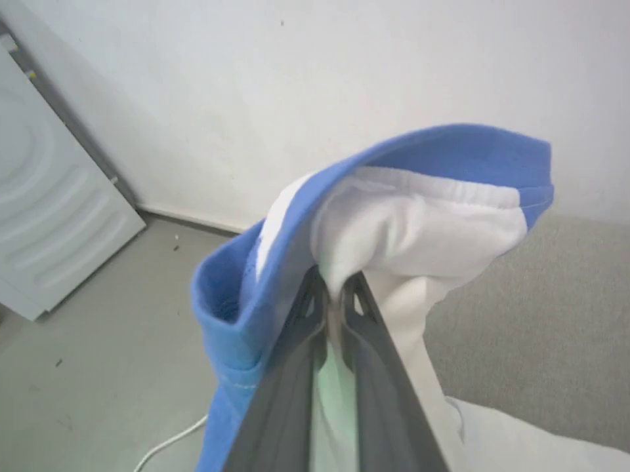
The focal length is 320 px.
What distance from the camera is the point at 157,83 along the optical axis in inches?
34.25

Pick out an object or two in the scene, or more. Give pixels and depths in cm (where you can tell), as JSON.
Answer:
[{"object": "white ribbed panel", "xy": [6, 163], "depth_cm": 90.3}, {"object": "grey floor", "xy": [91, 367], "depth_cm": 88.3}, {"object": "pale cable", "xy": [170, 442]}]

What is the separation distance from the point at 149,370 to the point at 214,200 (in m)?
0.577

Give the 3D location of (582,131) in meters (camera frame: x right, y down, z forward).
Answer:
(0.344, -0.135, 0.381)

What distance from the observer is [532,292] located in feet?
0.962

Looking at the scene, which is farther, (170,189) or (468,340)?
(170,189)

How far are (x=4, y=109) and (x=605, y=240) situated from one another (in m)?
1.298

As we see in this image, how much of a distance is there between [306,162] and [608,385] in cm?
64.3

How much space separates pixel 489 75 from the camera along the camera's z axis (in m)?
0.404

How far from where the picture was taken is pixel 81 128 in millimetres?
1105

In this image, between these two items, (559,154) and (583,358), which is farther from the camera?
(559,154)

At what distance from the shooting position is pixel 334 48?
0.510m

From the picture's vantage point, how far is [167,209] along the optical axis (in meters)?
1.380

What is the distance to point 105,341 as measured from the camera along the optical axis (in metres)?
0.941

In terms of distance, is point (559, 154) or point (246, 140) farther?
point (246, 140)

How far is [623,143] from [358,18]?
0.392 meters

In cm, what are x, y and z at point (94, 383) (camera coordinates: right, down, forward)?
(-54.4, 36.7, 84.3)

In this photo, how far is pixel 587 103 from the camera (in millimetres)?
358
